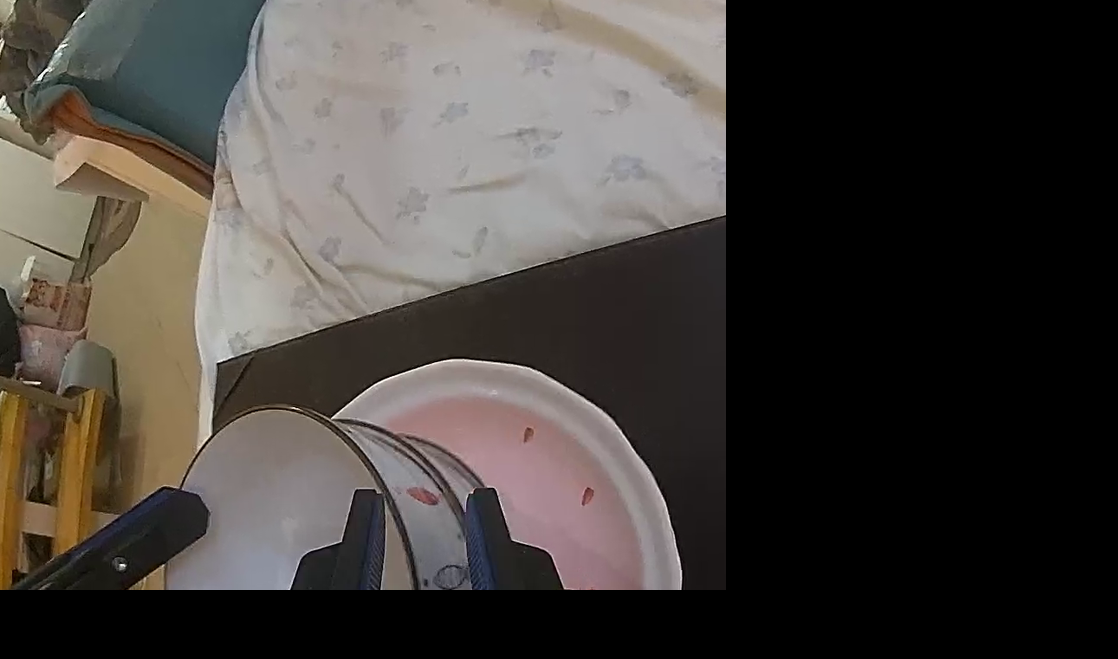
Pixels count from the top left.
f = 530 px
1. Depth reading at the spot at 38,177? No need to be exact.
222 cm
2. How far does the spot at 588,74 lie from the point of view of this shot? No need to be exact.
31 cm
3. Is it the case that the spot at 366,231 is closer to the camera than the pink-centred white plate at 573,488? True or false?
false
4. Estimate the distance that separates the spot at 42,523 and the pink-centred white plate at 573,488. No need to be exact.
168 cm
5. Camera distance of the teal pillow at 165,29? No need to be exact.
52 cm
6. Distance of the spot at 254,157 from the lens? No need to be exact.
49 cm
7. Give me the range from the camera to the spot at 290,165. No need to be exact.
45 cm
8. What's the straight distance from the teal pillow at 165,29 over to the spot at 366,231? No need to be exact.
38 cm
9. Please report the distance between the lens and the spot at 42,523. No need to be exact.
132 cm
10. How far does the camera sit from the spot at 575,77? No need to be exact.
31 cm
